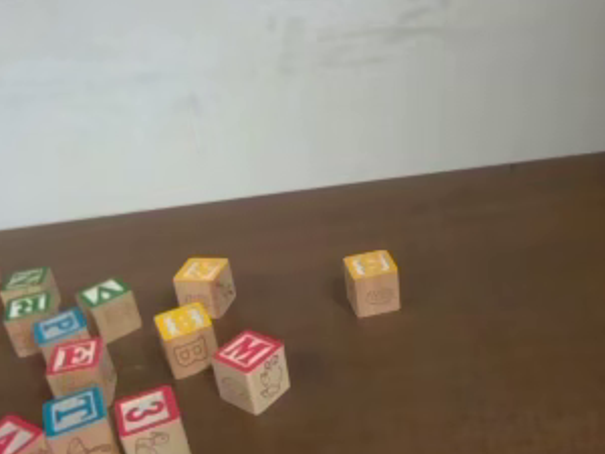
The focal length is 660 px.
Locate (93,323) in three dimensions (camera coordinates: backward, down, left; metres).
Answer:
(-0.440, 0.065, 0.141)

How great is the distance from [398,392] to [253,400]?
0.266 ft

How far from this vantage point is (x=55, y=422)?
0.330 m

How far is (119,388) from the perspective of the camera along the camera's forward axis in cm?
39.7

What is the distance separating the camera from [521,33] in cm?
57.6

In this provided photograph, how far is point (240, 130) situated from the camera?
1.985 ft

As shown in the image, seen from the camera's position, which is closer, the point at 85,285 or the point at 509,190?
the point at 85,285

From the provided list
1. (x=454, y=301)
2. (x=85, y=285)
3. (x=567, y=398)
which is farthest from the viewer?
(x=85, y=285)

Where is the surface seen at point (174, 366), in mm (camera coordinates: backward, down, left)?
(-395, 85, 78)

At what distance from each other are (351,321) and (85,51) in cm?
33.6

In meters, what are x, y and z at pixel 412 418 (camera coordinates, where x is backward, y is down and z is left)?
(-0.341, 0.101, -0.058)

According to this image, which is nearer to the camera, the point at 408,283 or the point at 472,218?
the point at 408,283

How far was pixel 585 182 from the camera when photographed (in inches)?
22.44

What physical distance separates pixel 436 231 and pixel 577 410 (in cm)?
21.9

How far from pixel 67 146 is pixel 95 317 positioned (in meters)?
0.233

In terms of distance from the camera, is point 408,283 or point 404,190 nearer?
point 408,283

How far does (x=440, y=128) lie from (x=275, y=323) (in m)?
0.276

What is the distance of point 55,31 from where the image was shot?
0.562m

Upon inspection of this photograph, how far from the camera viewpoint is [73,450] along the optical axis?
32.7 centimetres

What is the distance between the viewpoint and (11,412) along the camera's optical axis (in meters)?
0.390

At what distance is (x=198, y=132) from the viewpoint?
1.984 ft

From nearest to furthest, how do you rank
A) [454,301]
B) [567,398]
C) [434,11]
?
[567,398]
[454,301]
[434,11]

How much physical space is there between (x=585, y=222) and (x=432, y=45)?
20.1 centimetres
